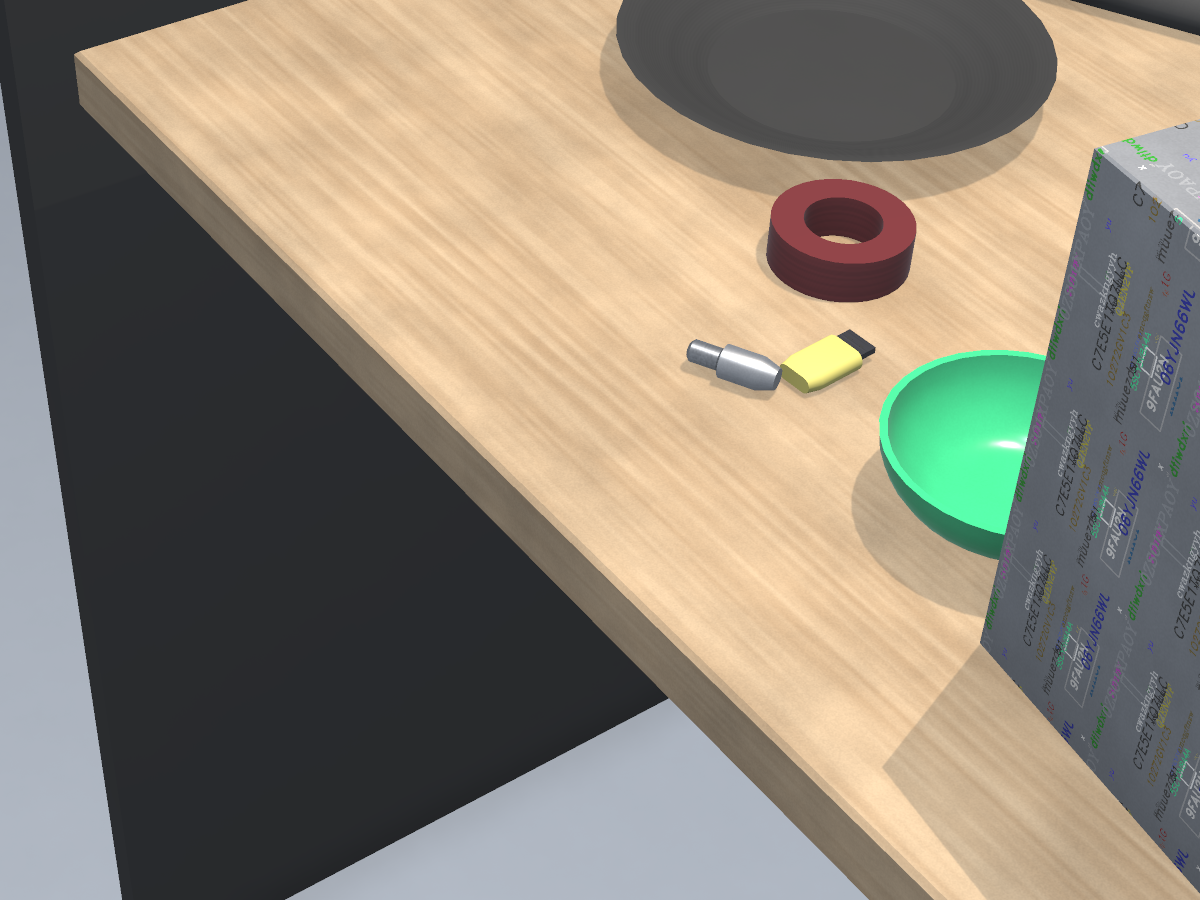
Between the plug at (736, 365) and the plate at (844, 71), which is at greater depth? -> The plate is the more distant one.
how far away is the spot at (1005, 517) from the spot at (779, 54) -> 31.1 cm
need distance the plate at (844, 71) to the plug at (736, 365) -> Around 23.0 cm, point to point.
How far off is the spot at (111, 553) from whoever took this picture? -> Depth: 125.1 cm.
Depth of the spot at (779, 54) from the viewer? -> Estimated at 100.8 cm.
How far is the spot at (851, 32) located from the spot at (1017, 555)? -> Around 39.6 cm.
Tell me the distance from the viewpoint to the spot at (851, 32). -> Its depth is about 102.6 cm.
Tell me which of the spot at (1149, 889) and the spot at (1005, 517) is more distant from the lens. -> It would be the spot at (1005, 517).
